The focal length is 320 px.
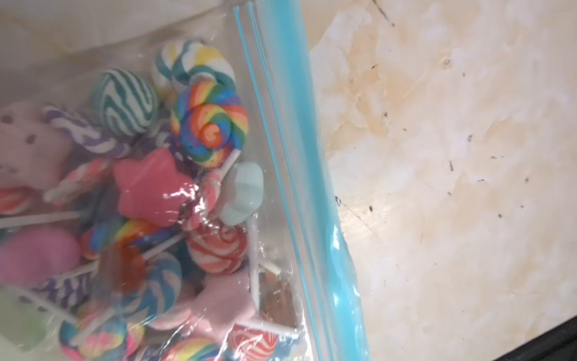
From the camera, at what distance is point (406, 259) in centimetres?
16.7

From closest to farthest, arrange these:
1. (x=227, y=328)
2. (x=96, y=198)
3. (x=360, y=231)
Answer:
(x=96, y=198), (x=227, y=328), (x=360, y=231)

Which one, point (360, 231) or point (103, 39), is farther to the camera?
point (360, 231)

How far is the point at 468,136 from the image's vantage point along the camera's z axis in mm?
162

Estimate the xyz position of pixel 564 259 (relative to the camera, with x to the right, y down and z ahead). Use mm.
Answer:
(192, 51, 203)

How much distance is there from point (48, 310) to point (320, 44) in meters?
0.129

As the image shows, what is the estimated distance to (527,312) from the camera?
20.3 centimetres

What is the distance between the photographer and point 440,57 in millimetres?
149

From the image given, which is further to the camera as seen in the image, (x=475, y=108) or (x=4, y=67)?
(x=475, y=108)

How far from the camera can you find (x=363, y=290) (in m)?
0.162

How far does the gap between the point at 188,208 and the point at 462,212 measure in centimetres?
14.4

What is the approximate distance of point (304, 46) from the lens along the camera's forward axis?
12.1cm

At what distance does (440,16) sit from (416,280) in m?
0.124

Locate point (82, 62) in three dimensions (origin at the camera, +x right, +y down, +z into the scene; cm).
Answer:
(-6.7, -3.5, 11.4)

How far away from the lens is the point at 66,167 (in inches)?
4.02

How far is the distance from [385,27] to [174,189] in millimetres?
105

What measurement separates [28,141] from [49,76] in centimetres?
2.4

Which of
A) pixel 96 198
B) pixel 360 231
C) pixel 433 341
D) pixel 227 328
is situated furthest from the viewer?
pixel 433 341

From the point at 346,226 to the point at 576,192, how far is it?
0.165 m

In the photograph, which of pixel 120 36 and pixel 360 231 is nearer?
pixel 120 36

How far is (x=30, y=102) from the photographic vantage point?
0.112m

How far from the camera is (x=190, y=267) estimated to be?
0.116 meters

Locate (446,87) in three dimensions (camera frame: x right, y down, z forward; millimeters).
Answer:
(76, -41, 153)
